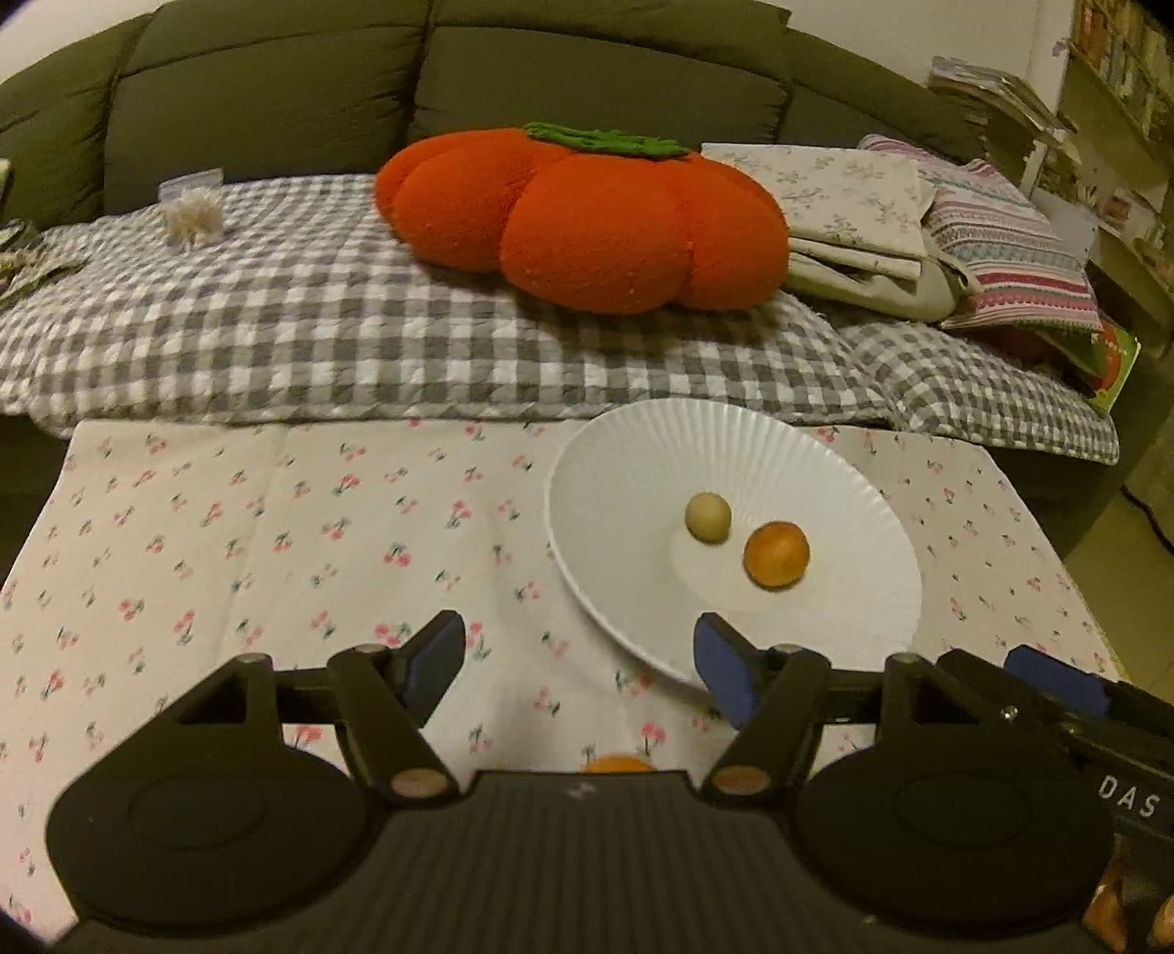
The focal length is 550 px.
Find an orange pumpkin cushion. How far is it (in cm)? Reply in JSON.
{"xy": [605, 233], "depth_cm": 32.1}
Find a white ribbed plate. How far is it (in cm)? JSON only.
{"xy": [625, 478], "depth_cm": 30.6}
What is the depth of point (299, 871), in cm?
4.2
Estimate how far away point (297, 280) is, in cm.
34.2
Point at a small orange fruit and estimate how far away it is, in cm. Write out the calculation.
Pixel: (776, 555)
Edges: (776, 521), (776, 588)
Span in pixels = 588 - 521 = 67 px
True span ≈ 3.6 cm
Depth = focal length * true span / span in pixels = 550 * 3.6 / 67 = 29.6 cm
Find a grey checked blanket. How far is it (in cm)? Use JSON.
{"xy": [307, 316], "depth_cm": 32.9}
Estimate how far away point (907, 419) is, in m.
0.452
